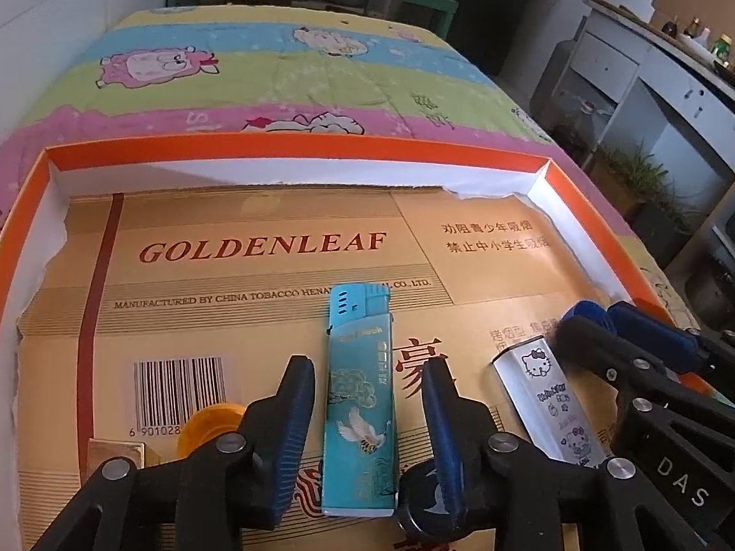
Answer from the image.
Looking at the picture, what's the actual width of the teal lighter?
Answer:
about 0.8 inches
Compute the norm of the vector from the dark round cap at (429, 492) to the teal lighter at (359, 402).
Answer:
about 1.4 inches
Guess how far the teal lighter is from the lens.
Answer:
about 4.7 inches
